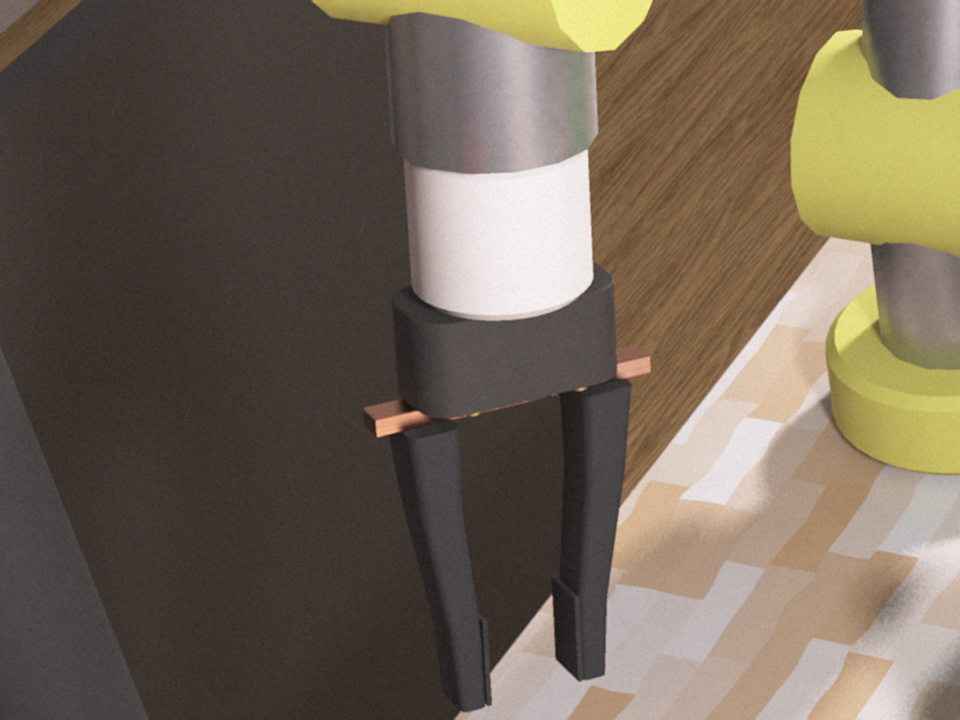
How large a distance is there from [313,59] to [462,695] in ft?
1.753

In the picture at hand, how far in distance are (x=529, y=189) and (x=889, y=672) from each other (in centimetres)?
30.9

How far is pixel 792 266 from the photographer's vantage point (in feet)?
10.484

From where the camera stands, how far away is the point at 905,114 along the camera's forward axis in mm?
1311

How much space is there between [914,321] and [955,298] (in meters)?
0.020

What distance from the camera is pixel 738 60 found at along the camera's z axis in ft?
11.509

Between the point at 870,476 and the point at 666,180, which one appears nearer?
the point at 870,476

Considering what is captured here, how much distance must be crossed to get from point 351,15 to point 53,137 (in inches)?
16.26

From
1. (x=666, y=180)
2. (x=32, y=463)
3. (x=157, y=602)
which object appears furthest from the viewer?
(x=666, y=180)

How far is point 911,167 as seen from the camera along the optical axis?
130.9cm

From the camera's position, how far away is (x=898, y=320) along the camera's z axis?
4.467 ft

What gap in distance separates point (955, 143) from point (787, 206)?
77.99 inches

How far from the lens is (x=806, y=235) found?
3233mm

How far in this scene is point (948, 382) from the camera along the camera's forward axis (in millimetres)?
1355

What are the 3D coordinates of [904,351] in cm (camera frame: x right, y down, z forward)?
(15.5, -0.3, 136.8)

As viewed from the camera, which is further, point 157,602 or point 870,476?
point 157,602

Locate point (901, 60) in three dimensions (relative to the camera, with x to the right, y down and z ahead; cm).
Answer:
(14.7, -10.5, 131.0)

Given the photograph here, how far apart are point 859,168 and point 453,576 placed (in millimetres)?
294

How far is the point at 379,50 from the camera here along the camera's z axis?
1.642 meters

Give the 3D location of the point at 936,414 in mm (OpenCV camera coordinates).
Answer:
(164, 20, 1349)

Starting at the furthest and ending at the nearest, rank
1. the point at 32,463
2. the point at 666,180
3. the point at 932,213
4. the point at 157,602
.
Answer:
1. the point at 666,180
2. the point at 157,602
3. the point at 932,213
4. the point at 32,463

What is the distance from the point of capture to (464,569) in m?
1.099
